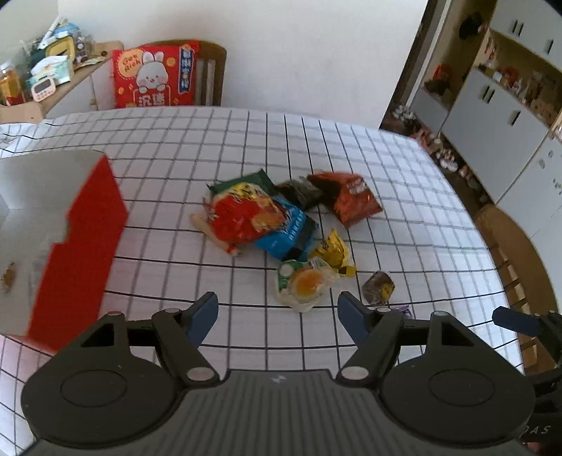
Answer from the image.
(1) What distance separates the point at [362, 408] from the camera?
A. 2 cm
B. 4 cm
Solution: B. 4 cm
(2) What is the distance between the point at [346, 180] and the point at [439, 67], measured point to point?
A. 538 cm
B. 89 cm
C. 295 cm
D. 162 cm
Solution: C. 295 cm
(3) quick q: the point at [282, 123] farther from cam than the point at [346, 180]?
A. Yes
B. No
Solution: A. Yes
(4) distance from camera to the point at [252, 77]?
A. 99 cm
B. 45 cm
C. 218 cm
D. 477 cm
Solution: A. 99 cm
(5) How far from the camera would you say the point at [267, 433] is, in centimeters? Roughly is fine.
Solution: 4 cm.
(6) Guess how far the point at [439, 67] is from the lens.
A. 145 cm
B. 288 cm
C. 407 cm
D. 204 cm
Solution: D. 204 cm
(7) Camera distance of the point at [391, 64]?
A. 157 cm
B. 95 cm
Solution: B. 95 cm
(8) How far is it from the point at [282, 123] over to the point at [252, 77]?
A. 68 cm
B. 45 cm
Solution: A. 68 cm
